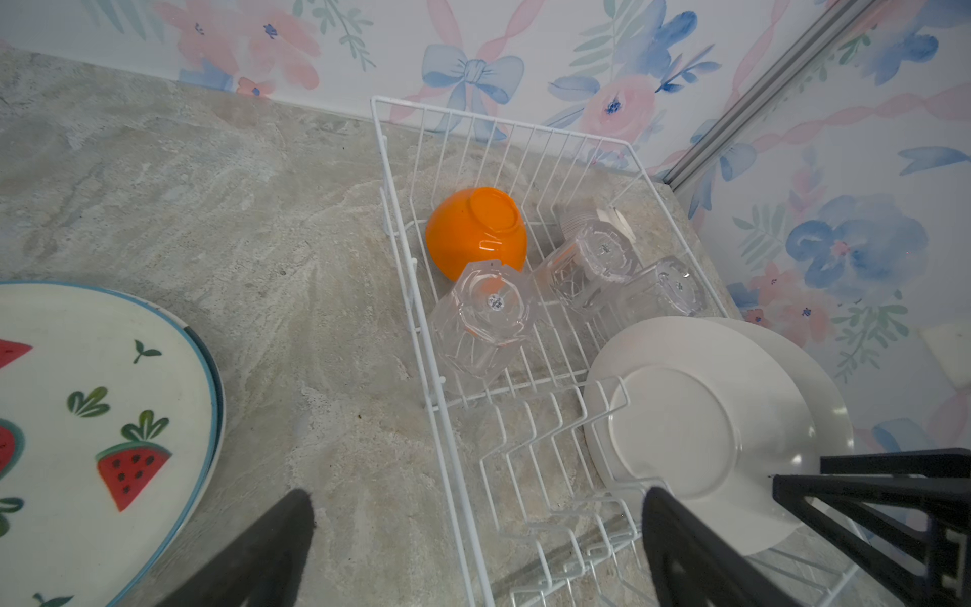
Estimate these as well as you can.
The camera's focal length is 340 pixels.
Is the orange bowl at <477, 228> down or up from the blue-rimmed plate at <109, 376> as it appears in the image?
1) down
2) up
2
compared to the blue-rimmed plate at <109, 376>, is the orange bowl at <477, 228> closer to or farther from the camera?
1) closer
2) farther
2
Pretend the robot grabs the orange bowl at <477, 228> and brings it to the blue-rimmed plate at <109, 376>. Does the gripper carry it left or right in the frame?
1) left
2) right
1
